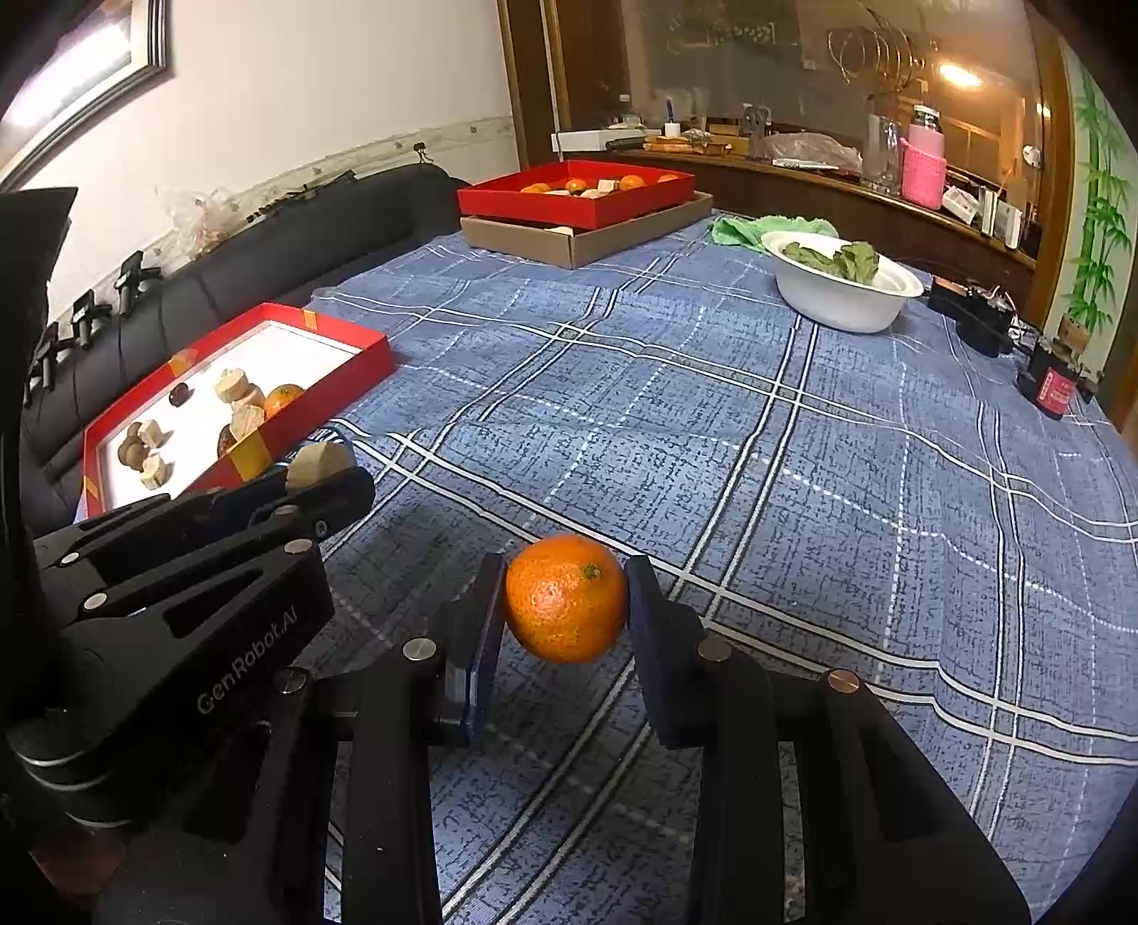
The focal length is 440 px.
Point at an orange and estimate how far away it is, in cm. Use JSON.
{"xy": [567, 595], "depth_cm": 9.7}
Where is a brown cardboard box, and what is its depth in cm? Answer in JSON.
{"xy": [543, 245], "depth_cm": 42.7}
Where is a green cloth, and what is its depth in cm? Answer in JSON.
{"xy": [732, 229], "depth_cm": 44.9}
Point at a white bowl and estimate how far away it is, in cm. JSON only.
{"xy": [839, 303], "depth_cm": 26.8}
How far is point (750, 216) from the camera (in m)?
0.692
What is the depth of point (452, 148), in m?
1.242
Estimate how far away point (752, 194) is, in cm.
66.0
